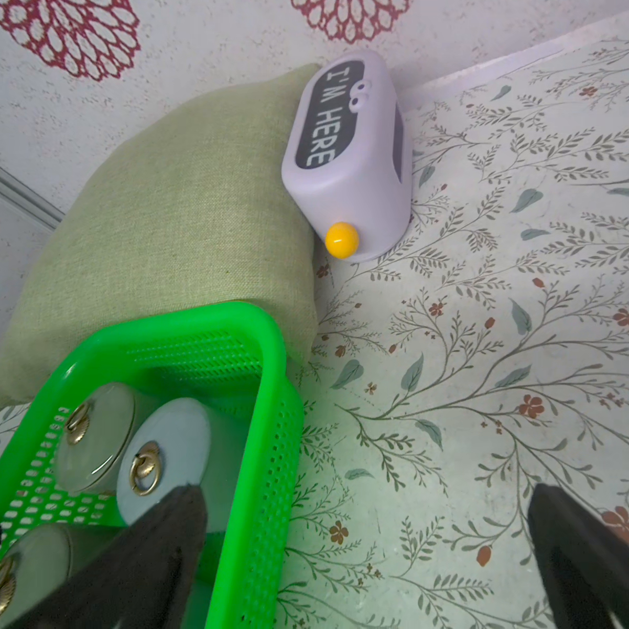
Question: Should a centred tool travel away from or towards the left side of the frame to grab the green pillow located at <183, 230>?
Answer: towards

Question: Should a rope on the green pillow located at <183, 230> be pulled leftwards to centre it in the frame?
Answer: no

